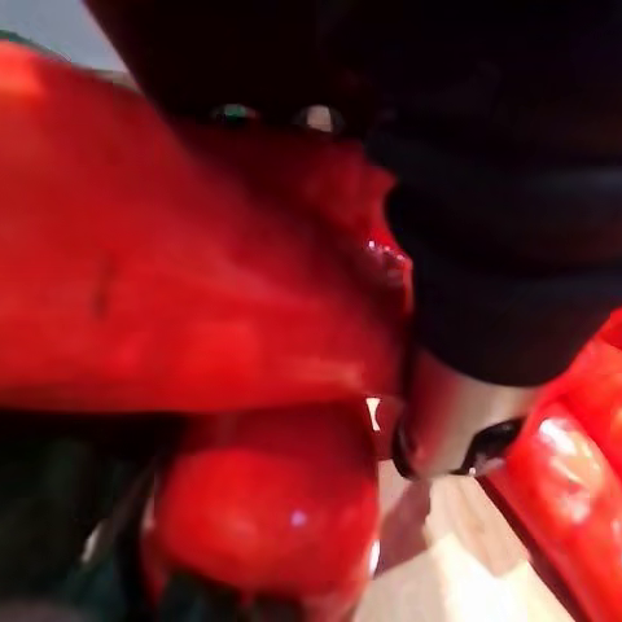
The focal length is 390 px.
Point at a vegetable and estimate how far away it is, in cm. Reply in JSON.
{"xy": [93, 268], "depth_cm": 6.1}
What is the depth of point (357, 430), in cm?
8.7
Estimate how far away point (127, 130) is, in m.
0.061
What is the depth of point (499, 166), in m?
0.049
